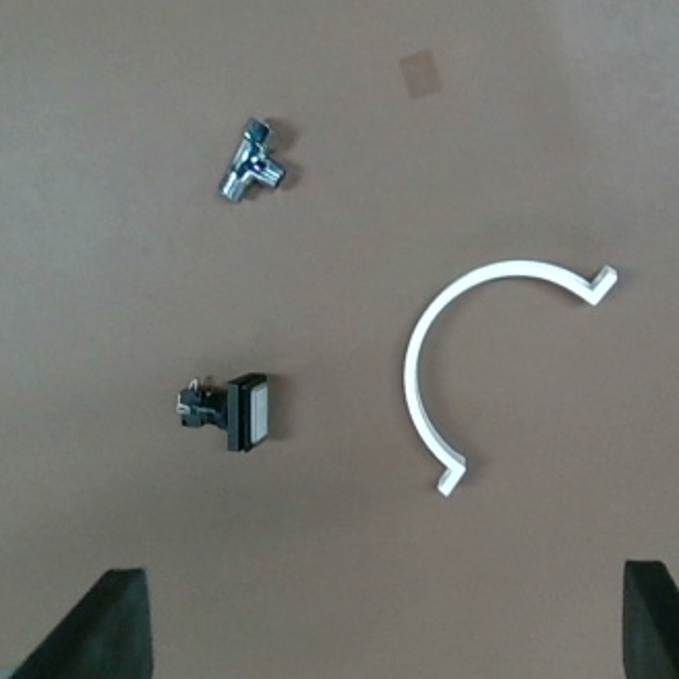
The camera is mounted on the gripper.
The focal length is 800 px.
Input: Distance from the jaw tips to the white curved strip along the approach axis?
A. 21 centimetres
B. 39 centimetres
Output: B
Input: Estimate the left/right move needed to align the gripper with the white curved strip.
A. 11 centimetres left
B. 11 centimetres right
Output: B
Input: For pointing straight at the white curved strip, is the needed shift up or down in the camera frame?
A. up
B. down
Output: A
